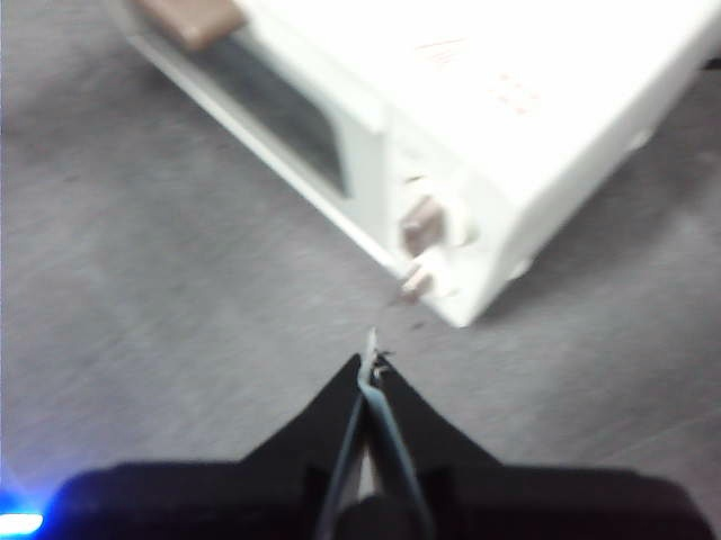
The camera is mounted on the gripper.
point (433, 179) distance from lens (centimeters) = 19.8
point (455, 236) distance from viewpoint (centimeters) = 21.5
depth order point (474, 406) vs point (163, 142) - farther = point (163, 142)
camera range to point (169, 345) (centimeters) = 35.6
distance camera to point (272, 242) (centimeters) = 38.0
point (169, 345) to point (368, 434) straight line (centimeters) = 27.8
